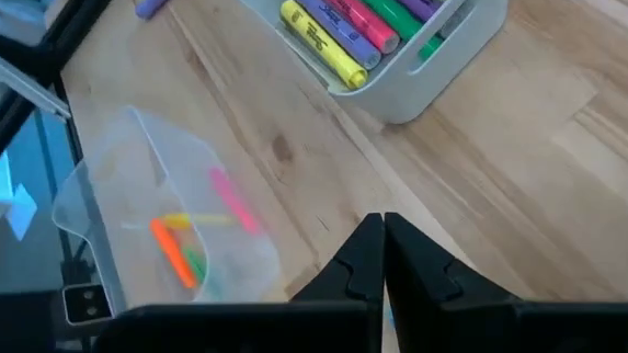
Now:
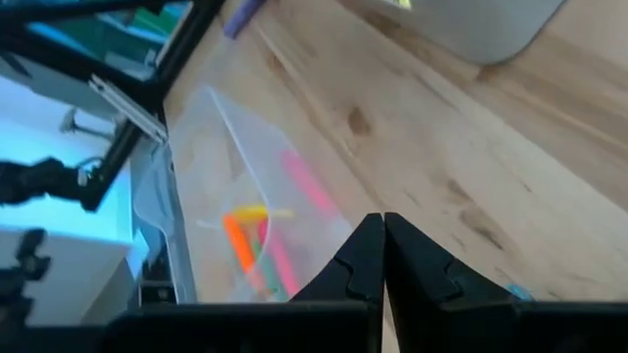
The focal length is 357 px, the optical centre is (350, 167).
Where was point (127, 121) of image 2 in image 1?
[13, 92]
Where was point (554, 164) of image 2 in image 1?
[428, 216]
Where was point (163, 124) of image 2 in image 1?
[64, 102]
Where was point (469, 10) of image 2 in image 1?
[374, 103]
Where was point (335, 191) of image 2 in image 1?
[261, 209]
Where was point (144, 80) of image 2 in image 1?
[32, 46]
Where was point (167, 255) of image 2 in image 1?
[87, 254]
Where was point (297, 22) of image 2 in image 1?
[221, 24]
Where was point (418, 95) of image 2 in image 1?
[334, 136]
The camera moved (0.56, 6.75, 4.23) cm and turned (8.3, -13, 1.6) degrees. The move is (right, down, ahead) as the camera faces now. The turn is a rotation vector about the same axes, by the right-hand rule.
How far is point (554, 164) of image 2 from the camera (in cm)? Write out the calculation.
Same point in image 1: (428, 216)
Lens distortion: small
Corrected for the turn = (428, 216) rotated by (-8.3, 13, -1.6) degrees = (526, 273)
Shift in y = 273 − 164 = 109 px
Pixels from centre = 273 − 167 = 106 px
Depth = (focal length × move down − pixels from centre × move ahead) ÷ shift = (357 × 6.75 − 106 × 4.23) ÷ 109 = (2409.75 − 448.38) ÷ 109 = 1961.37 ÷ 109 = 18.0 cm
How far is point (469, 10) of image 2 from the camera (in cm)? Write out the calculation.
Same point in image 1: (374, 103)
Lens distortion: small
Corrected for the turn = (374, 103) rotated by (-8.3, 13, -1.6) degrees = (456, 152)
Shift in y = 152 − 10 = 142 px
Pixels from centre = 152 − 167 = -15 px
Depth = (focal length × move down − pixels from centre × move ahead) ÷ shift = (357 × 6.75 − (-15) × 4.23) ÷ 142 = (2409.75 − (-63.45)) ÷ 142 = 2473.2 ÷ 142 = 17.4 cm
